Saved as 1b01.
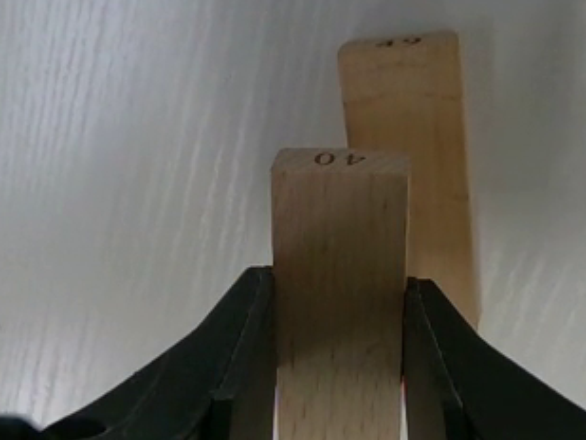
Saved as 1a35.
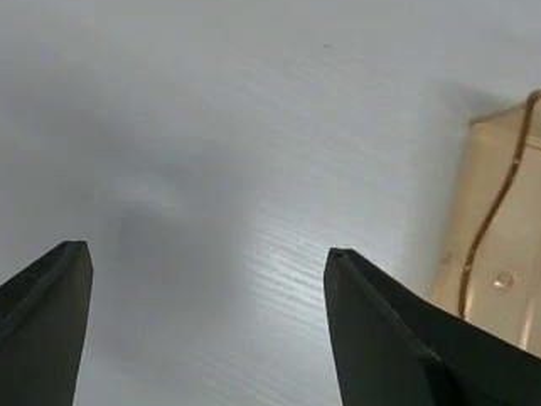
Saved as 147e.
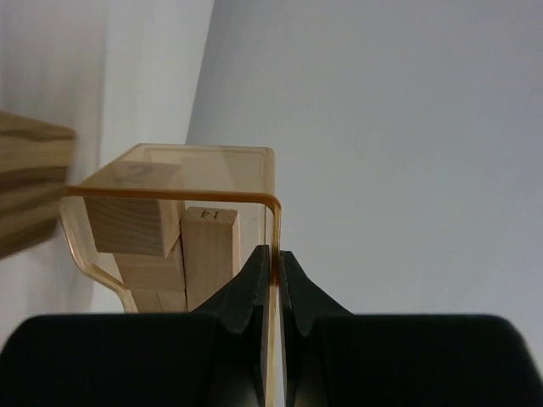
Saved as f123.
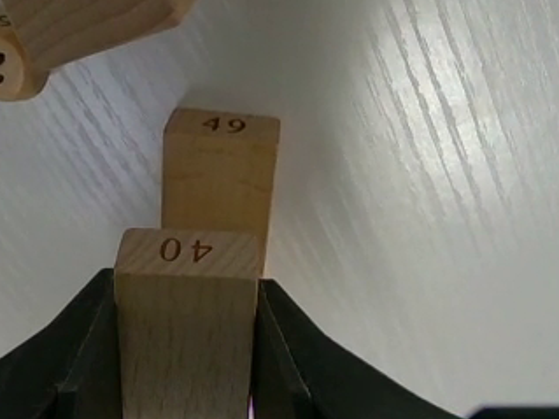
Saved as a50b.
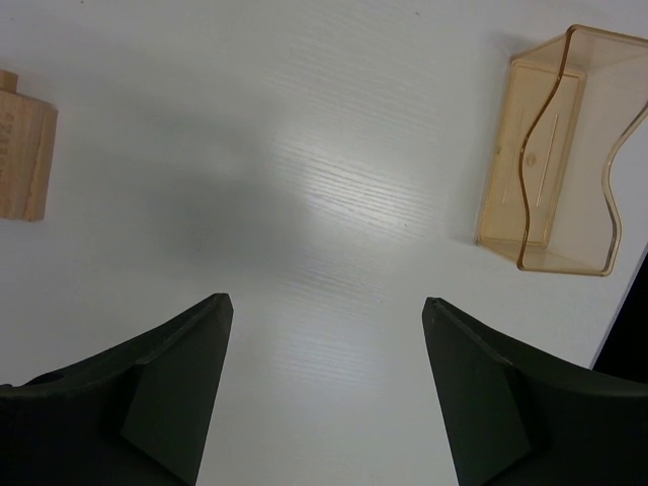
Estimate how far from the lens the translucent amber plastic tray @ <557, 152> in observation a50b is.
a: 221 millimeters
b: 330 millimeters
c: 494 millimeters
b
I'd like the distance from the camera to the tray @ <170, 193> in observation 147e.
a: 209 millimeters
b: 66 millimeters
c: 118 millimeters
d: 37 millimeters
c
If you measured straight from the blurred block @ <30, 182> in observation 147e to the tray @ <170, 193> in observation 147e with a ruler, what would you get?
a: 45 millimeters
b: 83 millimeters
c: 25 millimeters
a
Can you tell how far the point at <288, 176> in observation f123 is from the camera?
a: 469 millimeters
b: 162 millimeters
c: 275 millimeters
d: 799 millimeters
b
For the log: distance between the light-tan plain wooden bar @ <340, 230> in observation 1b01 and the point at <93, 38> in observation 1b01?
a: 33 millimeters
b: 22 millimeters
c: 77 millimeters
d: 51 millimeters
c
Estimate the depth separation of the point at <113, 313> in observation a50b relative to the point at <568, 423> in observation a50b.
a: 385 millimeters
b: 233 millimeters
b
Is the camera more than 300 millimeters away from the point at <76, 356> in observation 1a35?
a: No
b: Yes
a
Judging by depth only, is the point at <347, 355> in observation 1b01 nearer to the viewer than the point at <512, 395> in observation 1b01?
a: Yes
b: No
b
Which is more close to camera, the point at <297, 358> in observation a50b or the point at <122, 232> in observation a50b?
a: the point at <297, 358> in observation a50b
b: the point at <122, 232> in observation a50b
b
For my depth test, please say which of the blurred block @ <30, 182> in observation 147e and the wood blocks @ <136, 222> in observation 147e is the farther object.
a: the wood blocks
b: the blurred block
a
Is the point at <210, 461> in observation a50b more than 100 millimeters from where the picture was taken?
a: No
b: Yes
b
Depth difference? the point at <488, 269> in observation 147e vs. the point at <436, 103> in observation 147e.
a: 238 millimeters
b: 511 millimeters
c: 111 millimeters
c
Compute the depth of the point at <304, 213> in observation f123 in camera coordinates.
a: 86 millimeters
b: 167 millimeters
b
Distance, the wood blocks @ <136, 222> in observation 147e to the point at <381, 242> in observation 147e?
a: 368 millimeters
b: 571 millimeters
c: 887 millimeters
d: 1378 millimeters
b
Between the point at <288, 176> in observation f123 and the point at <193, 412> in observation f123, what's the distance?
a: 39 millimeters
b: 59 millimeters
b
